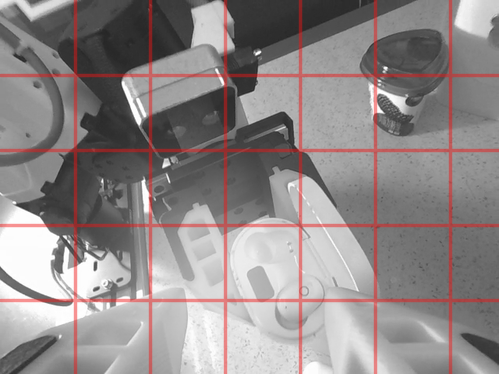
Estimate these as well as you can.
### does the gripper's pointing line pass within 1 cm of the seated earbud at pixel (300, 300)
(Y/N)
N

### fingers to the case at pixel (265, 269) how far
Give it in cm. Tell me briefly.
The distance separating the case at pixel (265, 269) from the fingertips is 4.9 cm.

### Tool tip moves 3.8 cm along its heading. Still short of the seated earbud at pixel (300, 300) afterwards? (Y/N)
N

